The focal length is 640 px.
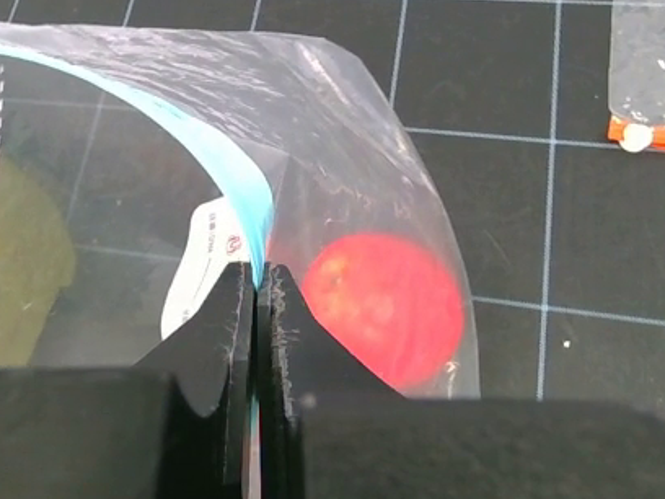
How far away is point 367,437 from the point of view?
34mm

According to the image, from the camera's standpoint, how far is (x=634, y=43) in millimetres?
429

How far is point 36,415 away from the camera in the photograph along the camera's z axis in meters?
0.03

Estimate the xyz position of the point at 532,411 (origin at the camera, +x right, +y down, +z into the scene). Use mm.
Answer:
(10, 9, 36)

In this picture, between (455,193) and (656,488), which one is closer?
(656,488)

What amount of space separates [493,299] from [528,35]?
185 mm

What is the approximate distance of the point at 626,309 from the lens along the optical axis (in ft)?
1.26

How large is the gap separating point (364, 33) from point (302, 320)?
38.3cm

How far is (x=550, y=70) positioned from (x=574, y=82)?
0.02 m

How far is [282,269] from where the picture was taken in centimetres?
14.0

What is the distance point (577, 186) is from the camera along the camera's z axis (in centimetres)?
40.8

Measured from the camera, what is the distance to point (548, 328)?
1.265 feet

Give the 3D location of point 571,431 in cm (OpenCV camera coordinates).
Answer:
(1.2, 0.9, 3.5)

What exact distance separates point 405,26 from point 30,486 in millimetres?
458

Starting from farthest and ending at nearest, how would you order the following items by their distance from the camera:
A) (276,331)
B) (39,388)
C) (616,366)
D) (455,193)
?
(455,193), (616,366), (276,331), (39,388)

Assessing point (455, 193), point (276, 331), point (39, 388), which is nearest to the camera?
point (39, 388)

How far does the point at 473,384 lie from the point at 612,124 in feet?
0.60

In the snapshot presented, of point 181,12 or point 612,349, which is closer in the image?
point 612,349

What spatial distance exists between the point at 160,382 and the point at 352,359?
5.8 centimetres

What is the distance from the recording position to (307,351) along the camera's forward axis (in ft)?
0.31

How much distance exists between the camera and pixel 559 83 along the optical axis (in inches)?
16.83

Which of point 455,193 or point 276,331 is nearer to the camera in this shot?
point 276,331

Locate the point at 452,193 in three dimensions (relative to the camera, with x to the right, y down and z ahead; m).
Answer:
(0.075, -0.036, 0.414)
